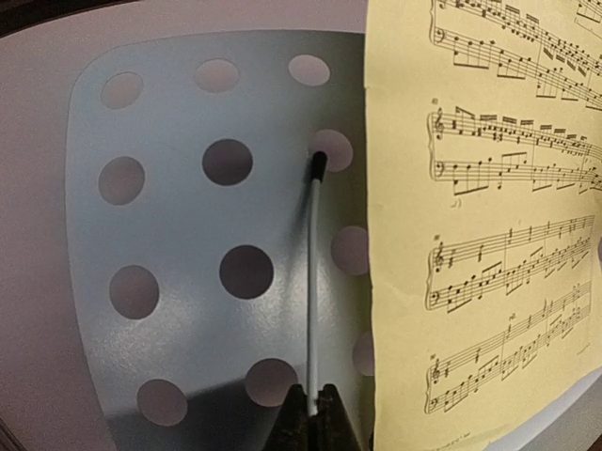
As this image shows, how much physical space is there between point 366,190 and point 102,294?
0.348 ft

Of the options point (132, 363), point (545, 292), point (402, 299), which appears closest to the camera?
point (132, 363)

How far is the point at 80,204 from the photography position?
95mm

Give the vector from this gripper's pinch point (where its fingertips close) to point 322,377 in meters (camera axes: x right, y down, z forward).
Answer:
(0.003, -0.004, 0.010)

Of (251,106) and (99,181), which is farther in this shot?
(251,106)

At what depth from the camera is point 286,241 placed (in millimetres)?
109

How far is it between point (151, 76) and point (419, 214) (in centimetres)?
12.3

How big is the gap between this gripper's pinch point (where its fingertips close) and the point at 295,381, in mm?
10

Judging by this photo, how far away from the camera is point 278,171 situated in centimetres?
11.3

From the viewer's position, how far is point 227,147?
10.8 centimetres

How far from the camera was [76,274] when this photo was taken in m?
0.091

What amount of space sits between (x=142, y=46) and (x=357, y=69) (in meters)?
0.102

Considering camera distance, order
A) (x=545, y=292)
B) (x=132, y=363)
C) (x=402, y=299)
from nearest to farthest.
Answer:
1. (x=132, y=363)
2. (x=402, y=299)
3. (x=545, y=292)

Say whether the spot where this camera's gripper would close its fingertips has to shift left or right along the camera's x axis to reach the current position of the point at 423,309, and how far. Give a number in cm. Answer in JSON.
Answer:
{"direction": "right", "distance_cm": 4.3}

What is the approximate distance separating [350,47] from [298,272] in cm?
11.7

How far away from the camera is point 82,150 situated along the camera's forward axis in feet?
0.321

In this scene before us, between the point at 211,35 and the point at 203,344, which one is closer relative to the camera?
the point at 203,344

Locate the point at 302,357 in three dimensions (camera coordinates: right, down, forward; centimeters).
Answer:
(-0.2, 4.2, 10.2)

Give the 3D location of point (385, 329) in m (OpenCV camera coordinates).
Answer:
(0.028, 0.034, 0.109)

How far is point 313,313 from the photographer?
0.098 meters

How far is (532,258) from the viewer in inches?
5.31

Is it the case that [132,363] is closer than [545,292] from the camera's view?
Yes

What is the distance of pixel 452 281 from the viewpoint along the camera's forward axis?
0.119m

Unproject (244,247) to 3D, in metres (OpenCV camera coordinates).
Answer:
(-0.022, 0.004, 0.105)

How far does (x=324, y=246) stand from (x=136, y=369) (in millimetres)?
79

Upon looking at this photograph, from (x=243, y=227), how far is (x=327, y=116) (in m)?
0.061

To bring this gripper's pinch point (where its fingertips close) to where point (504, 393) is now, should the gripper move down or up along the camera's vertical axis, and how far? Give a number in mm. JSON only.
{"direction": "down", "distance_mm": 28}
